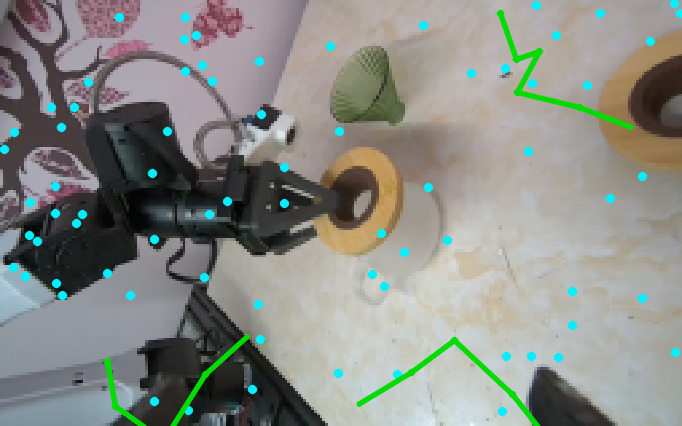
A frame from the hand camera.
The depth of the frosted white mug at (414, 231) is 0.338 metres.
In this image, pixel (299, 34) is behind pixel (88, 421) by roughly 0.351 metres.
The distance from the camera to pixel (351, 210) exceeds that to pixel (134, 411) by 0.266 metres.
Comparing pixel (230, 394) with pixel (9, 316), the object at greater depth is pixel (230, 394).
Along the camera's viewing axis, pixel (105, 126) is 0.294 metres out.
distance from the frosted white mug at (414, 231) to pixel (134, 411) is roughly 0.282 metres
